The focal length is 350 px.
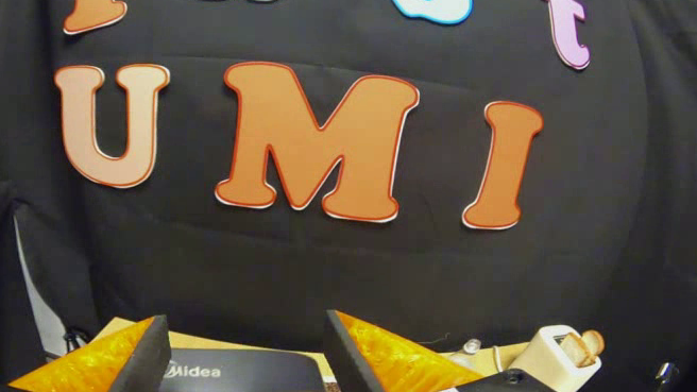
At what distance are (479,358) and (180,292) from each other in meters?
0.789

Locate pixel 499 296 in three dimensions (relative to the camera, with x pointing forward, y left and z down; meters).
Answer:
(0.758, -0.395, 0.277)

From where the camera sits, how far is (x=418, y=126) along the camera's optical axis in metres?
0.627

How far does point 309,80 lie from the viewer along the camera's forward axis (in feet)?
1.943

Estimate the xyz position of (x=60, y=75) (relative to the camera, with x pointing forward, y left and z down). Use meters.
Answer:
(0.550, 0.674, -0.337)

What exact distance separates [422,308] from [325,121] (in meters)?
0.518

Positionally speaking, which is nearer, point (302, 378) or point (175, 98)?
point (302, 378)

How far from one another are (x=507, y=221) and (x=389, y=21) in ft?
1.699

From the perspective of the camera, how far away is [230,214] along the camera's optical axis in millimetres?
665

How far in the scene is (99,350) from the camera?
8.9 cm

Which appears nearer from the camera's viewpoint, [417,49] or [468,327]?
[417,49]

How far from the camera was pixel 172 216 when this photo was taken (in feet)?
2.195

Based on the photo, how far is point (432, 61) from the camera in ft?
1.969

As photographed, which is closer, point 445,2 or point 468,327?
point 445,2

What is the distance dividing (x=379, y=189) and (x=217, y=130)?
0.343 meters

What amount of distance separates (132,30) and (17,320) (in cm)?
107.0

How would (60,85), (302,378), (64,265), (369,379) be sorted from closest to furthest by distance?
(369,379)
(302,378)
(60,85)
(64,265)

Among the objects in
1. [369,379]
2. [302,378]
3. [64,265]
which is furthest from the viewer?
[64,265]

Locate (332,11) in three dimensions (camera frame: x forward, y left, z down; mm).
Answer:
(569, 5, -398)

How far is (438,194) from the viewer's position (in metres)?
0.665

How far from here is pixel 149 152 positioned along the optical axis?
0.626 meters

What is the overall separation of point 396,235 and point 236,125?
403mm

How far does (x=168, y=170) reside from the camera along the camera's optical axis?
638 millimetres
